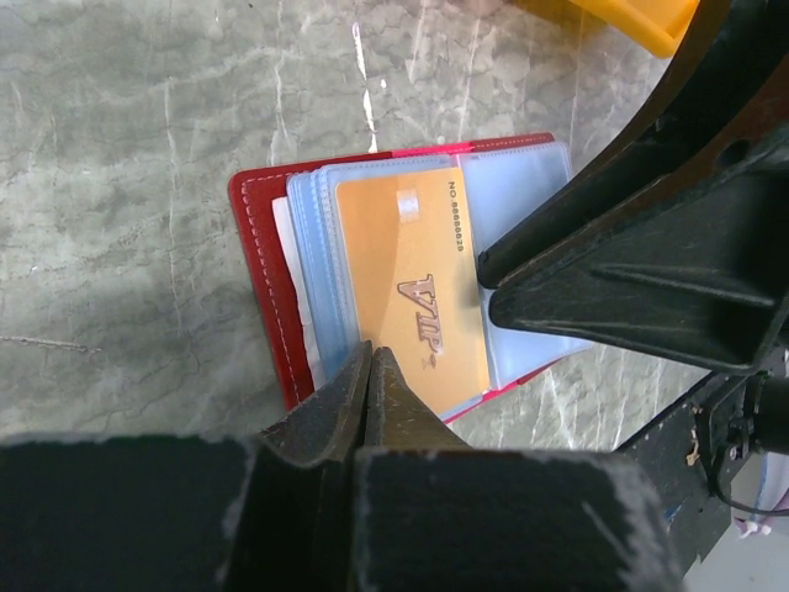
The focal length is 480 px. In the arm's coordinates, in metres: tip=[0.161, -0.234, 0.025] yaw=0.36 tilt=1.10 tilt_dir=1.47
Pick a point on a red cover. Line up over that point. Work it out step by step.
Red cover: pixel (253, 188)
Going straight down, the gripper lands at: (346, 353)
Offset right in the picture ≈ -0.034 m
Offset up in the picture ≈ 0.049 m
Picture right, in the arm's axes = (cos(yaw), sin(yaw)) = (cos(0.36), sin(0.36)) = (0.936, 0.352)
Picture up, in the arm's axes = (-sin(yaw), cos(yaw)) = (-0.352, 0.936)
Move = offset right · picture right + offset up · picture up = -0.034 · (0.936, 0.352) + 0.049 · (-0.352, 0.936) = (-0.049, 0.034) m
Goal = tip + move = (0.161, -0.234) + (-0.049, 0.034) = (0.112, -0.200) m
Distance to move = √((-0.049)² + 0.034²) = 0.060 m
Lined up before the move (within 0.02 m)? 0.060 ≥ 0.02, so no
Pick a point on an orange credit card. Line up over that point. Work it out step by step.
Orange credit card: pixel (407, 228)
Going straight down, the gripper lands at: (346, 353)
Offset right in the picture ≈ 0.014 m
Offset up in the picture ≈ 0.042 m
Picture right, in the arm's axes = (cos(yaw), sin(yaw)) = (cos(0.36), sin(0.36)) = (0.936, 0.352)
Picture up, in the arm's axes = (-sin(yaw), cos(yaw)) = (-0.352, 0.936)
Move = offset right · picture right + offset up · picture up = 0.014 · (0.936, 0.352) + 0.042 · (-0.352, 0.936) = (-0.002, 0.044) m
Goal = tip + move = (0.161, -0.234) + (-0.002, 0.044) = (0.159, -0.190) m
Distance to move = √((-0.002)² + 0.044²) = 0.044 m
Lined up before the move (within 0.02 m)? 0.044 ≥ 0.02, so no
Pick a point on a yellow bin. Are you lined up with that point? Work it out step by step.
Yellow bin: pixel (656, 24)
Going straight down, the gripper lands at: (346, 353)
Offset right in the picture ≈ 0.144 m
Offset up in the picture ≈ 0.153 m
Picture right, in the arm's axes = (cos(yaw), sin(yaw)) = (cos(0.36), sin(0.36)) = (0.936, 0.352)
Picture up, in the arm's axes = (-sin(yaw), cos(yaw)) = (-0.352, 0.936)
Move = offset right · picture right + offset up · picture up = 0.144 · (0.936, 0.352) + 0.153 · (-0.352, 0.936) = (0.081, 0.194) m
Goal = tip + move = (0.161, -0.234) + (0.081, 0.194) = (0.242, -0.040) m
Distance to move = √(0.081² + 0.194²) = 0.210 m
Lined up (within 0.02 m)? 0.210 ≥ 0.02, so no
